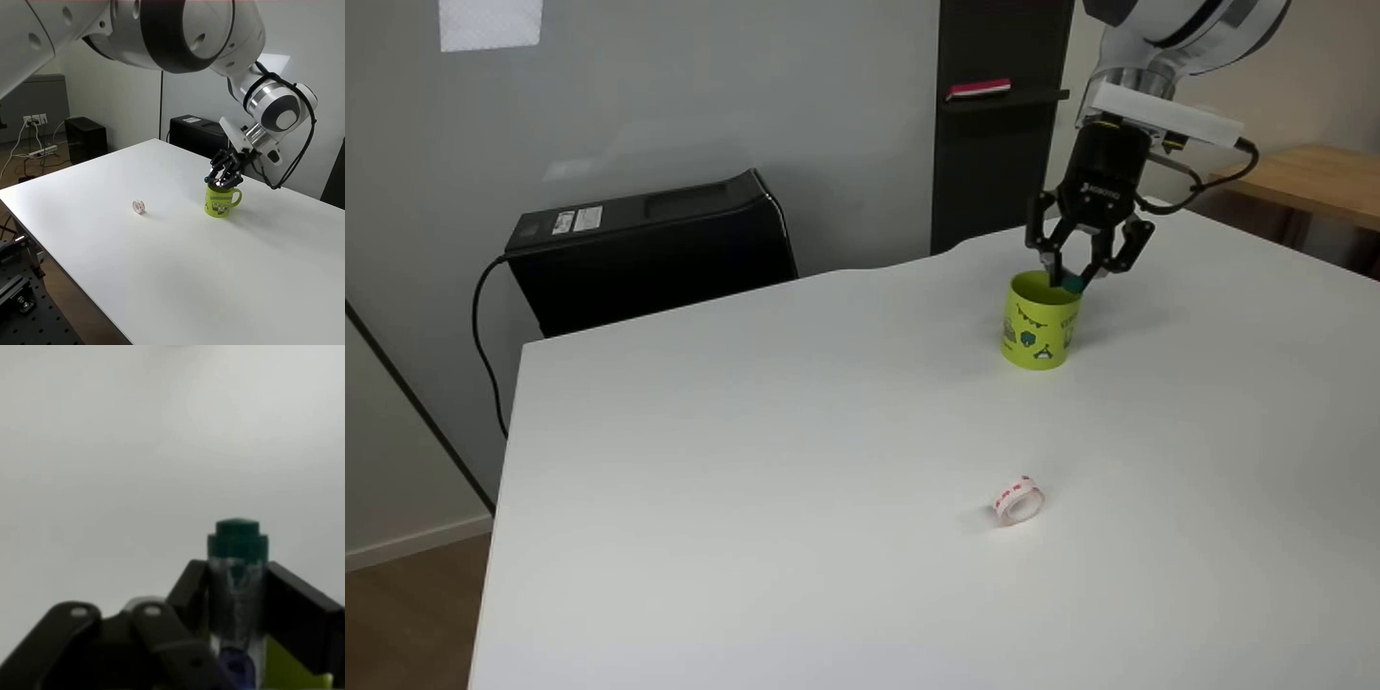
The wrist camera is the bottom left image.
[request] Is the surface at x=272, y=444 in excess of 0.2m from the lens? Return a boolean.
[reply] true
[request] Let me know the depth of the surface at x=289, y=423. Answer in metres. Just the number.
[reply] 0.344
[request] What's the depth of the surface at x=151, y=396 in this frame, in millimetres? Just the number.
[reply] 316
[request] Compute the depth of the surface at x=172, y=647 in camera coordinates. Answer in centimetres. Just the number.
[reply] 10.5
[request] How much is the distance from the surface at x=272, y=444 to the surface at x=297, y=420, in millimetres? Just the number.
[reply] 30
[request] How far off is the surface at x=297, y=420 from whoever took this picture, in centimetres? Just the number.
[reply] 34.6
